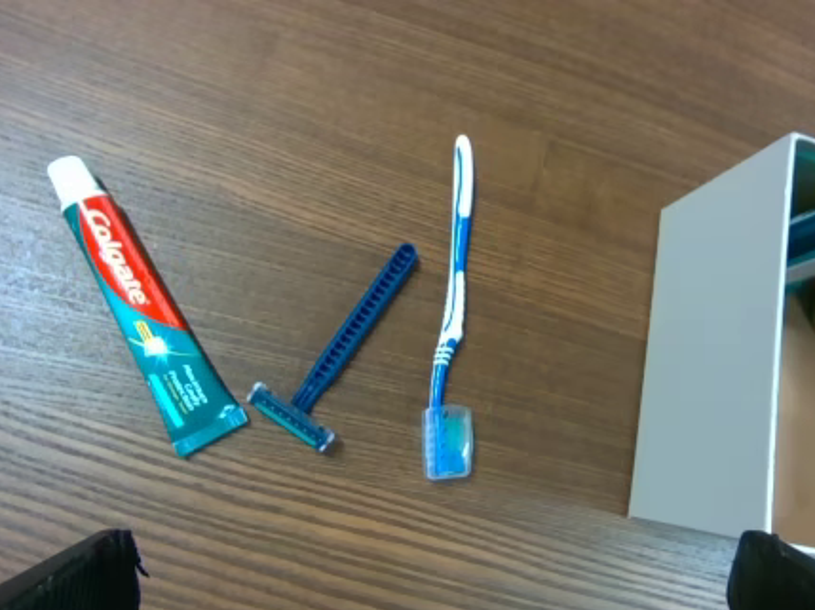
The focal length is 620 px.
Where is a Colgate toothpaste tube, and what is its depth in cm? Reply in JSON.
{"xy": [202, 411], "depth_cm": 28.4}
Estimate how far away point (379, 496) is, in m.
0.306
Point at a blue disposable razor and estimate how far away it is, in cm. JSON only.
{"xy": [291, 415], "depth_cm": 29.3}
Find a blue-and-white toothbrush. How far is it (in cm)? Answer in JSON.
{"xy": [447, 419], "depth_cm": 31.5}
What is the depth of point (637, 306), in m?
0.361
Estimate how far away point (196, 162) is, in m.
0.310
